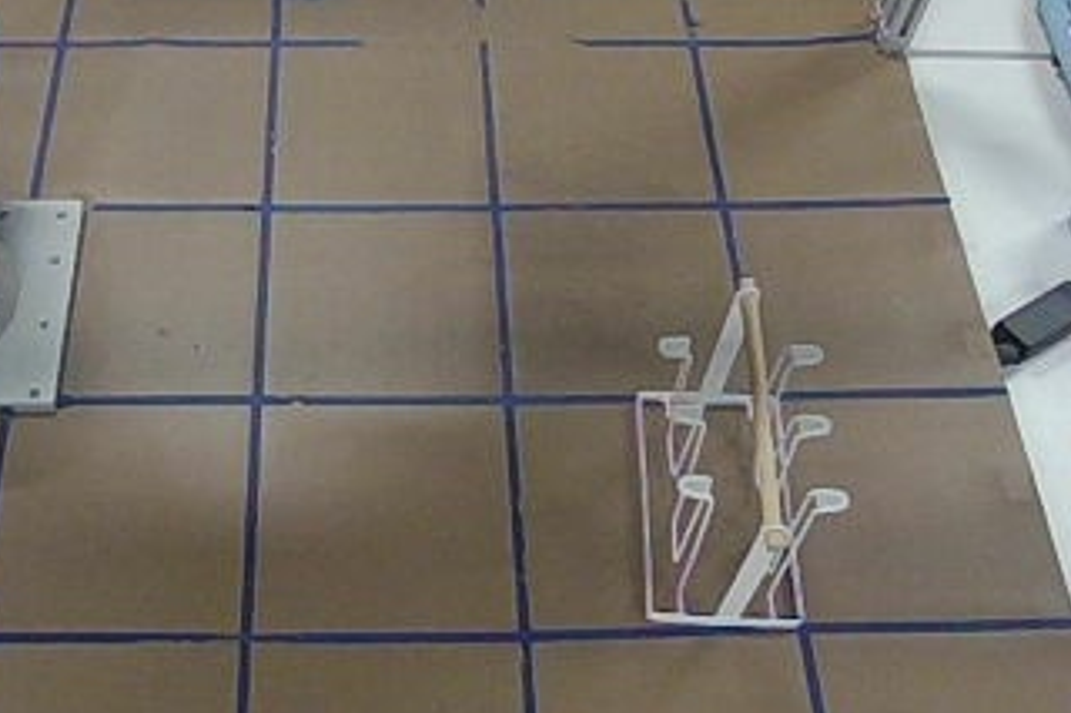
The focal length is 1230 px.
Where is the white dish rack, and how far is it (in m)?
(731, 523), 1.107 m
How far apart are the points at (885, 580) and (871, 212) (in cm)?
42.6
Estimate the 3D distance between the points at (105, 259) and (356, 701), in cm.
53.6
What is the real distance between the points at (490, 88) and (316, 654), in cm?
69.3
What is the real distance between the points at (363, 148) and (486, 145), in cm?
13.4
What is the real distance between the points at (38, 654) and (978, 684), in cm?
79.2
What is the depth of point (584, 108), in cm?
137.0
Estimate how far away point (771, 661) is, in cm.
104.7
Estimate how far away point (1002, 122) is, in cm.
145.3
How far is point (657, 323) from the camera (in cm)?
122.3
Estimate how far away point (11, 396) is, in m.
1.18
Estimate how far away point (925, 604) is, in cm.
106.8
